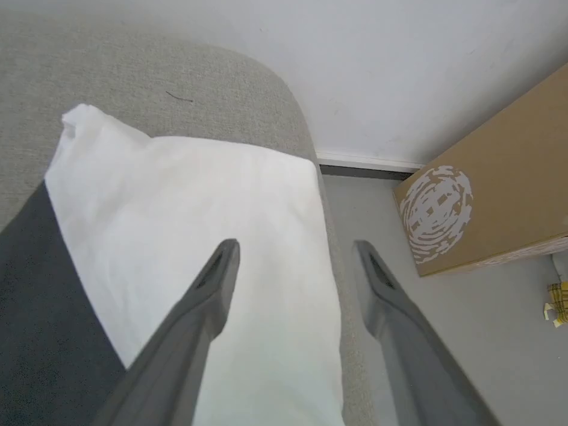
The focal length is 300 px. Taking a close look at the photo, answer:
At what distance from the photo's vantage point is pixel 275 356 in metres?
0.154

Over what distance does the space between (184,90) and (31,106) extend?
11.2 cm

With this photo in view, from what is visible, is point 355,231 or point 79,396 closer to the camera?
point 79,396

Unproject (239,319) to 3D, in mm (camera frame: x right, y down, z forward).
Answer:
(-23, 55, 156)

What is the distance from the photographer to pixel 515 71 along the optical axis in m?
0.502

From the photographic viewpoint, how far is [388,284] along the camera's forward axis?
0.281 feet

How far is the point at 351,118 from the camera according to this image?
1.914ft

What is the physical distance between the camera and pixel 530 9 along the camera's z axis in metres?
0.393

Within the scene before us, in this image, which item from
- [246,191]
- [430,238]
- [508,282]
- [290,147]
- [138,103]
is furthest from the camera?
[508,282]

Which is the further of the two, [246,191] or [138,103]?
[138,103]

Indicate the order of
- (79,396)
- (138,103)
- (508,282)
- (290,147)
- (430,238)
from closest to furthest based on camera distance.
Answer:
1. (79,396)
2. (138,103)
3. (290,147)
4. (430,238)
5. (508,282)

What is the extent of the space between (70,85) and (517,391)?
950 mm

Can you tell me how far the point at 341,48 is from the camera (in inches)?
16.98

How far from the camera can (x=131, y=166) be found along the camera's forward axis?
17.2cm

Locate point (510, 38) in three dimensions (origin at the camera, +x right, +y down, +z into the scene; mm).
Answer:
(355, -275, 438)

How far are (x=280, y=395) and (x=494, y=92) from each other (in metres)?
0.660

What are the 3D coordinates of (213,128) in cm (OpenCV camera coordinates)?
(-6.1, -7.4, 26.0)

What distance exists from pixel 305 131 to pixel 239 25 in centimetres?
18.6

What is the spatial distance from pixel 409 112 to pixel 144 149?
1.797 feet

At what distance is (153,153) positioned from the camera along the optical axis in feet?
0.593

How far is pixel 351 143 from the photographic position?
658 mm

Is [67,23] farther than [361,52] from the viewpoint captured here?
No

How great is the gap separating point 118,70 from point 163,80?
36mm
